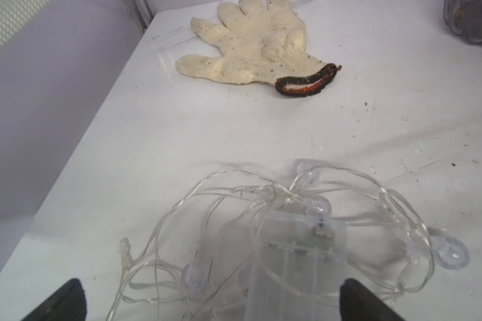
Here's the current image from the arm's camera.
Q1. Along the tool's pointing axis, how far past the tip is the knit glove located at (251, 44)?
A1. About 25.3 centimetres.

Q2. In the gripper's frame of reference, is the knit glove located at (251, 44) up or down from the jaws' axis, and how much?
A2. 5.7 centimetres up.

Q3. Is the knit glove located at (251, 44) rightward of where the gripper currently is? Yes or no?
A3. Yes.

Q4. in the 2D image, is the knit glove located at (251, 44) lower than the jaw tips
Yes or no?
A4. No.

